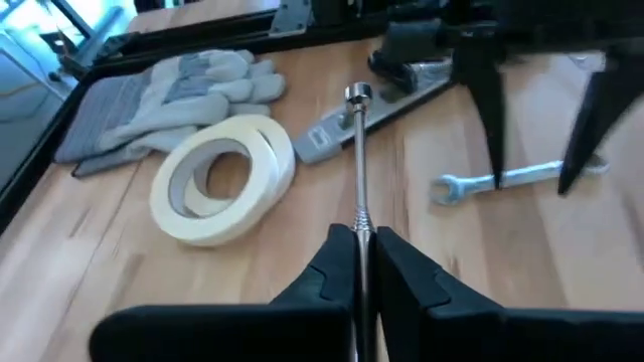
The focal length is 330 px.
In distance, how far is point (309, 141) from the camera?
0.32m

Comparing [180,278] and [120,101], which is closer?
[180,278]

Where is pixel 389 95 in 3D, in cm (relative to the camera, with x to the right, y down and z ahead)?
(6.4, -8.8, 32.0)

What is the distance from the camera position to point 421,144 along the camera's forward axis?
0.980ft

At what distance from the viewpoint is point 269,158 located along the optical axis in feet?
0.93

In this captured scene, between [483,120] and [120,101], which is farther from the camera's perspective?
[120,101]

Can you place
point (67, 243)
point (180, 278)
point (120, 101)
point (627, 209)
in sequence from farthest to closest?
point (120, 101), point (67, 243), point (180, 278), point (627, 209)

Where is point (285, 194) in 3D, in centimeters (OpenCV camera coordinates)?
(-3.7, 1.0, 30.4)

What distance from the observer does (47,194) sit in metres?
0.39

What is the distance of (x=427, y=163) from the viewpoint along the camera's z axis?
28.6 cm

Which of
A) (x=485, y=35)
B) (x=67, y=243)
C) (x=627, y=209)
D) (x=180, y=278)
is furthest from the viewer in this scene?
(x=67, y=243)

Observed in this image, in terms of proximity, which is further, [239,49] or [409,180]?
[239,49]

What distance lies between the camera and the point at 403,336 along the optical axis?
0.07 meters

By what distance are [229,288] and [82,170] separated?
0.27 metres

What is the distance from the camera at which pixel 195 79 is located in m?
0.39

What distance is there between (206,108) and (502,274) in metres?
0.32

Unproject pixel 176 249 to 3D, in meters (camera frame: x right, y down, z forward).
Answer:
(-0.137, 0.061, 0.300)

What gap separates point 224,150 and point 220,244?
91 mm

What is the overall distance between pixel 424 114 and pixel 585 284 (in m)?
0.19

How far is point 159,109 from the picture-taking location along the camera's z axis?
37.3 cm

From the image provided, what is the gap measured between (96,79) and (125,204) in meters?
0.26

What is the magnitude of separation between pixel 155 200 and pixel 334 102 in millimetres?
204

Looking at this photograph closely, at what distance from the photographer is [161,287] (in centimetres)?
28.3
